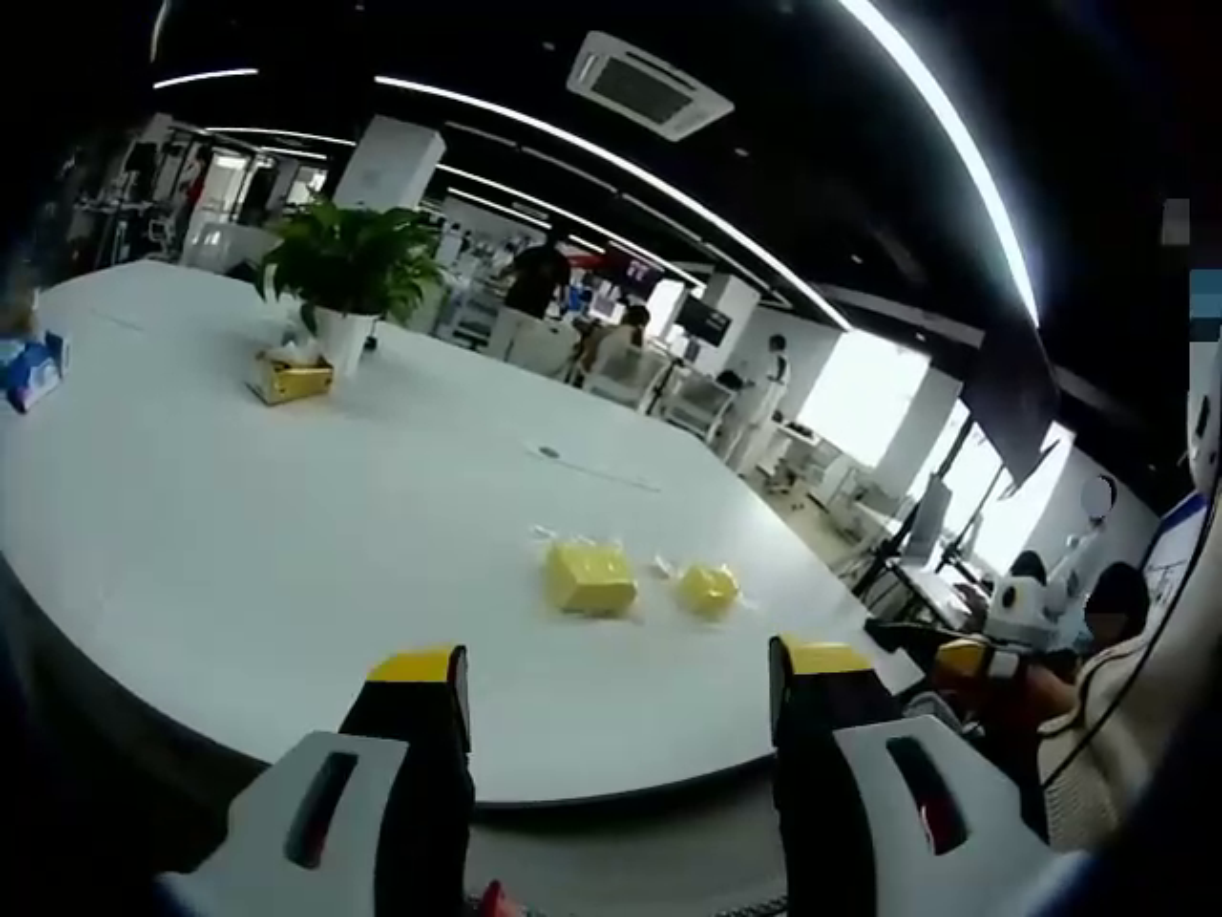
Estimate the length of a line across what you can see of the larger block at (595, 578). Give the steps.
Actual span ≈ 10.2 cm
Endpoints: (543, 573), (634, 582)
Span in the image = √((634 - 543)² + (582 - 573)²) = 91 px
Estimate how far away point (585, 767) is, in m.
0.247
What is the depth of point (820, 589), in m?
0.760
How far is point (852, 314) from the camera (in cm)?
502.3
